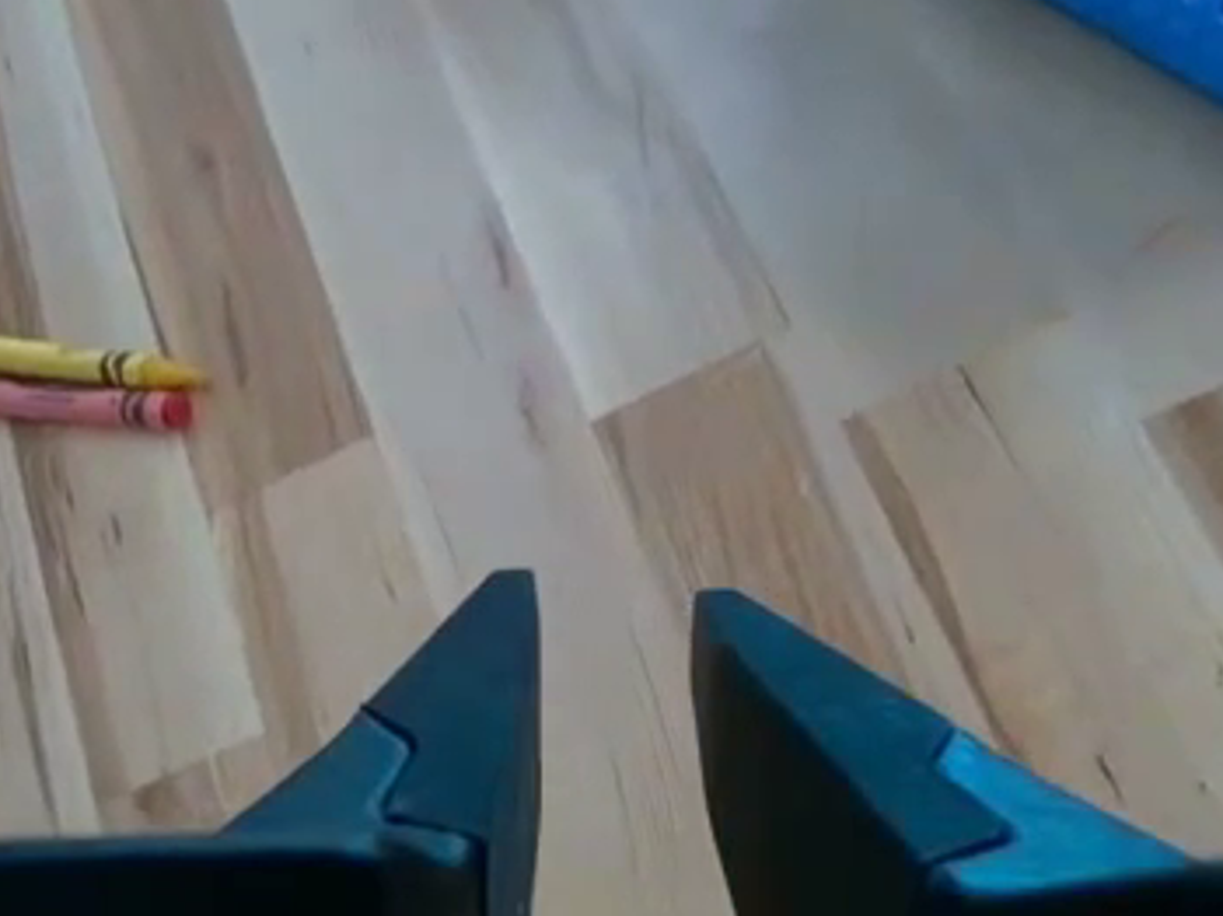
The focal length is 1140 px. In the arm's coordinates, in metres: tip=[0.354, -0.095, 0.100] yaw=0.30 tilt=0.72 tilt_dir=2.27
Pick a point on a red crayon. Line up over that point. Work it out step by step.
Red crayon: pixel (50, 403)
Where the gripper would land: (783, 697)
Offset right in the image: about -0.164 m
Offset up in the image: about 0.070 m
Image right, in the arm's axes = (cos(yaw), sin(yaw)) = (cos(0.30), sin(0.30)) = (0.955, 0.296)
Image up, in the arm's axes = (-sin(yaw), cos(yaw)) = (-0.296, 0.955)
Move = offset right * image right + offset up * image up = -0.164 * (0.955, 0.296) + 0.070 * (-0.296, 0.955) = (-0.177, 0.018) m
Target = tip + move = (0.354, -0.095) + (-0.177, 0.018) = (0.177, -0.077) m
Distance to move = sqrt((-0.177)^2 + 0.018^2) = 0.178 m
Lined up to begin with (within 0.02 m)? 0.178 >= 0.02, so no
